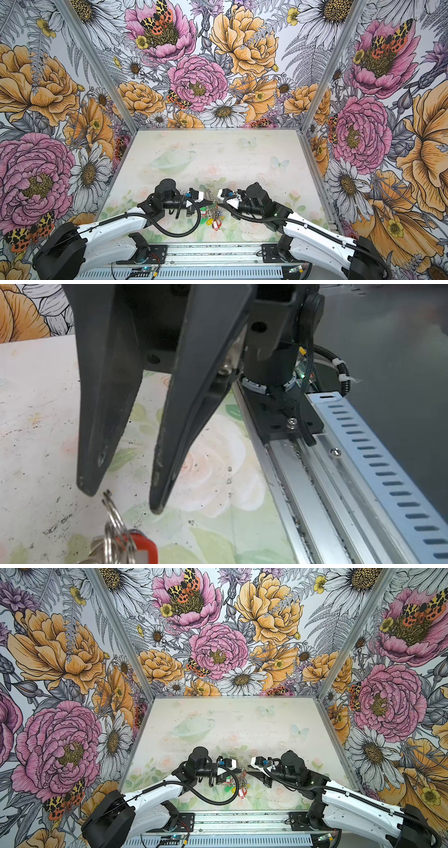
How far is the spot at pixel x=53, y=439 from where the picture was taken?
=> From the viewpoint of this photo, the spot at pixel x=53, y=439 is 34.9 centimetres away.
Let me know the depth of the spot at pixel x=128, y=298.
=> The distance between the lens and the spot at pixel x=128, y=298 is 11.8 centimetres.
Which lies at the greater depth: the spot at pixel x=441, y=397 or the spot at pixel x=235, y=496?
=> Of the spot at pixel x=441, y=397 and the spot at pixel x=235, y=496, the one farther from the camera is the spot at pixel x=441, y=397.
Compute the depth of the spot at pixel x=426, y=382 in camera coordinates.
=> Along the camera's viewing axis, the spot at pixel x=426, y=382 is 47.1 centimetres out.
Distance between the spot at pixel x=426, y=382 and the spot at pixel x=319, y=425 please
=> Straight-line distance, the spot at pixel x=426, y=382 to the spot at pixel x=319, y=425: 17.3 centimetres.
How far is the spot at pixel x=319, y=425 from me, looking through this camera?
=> From the lens, the spot at pixel x=319, y=425 is about 38.8 centimetres away.
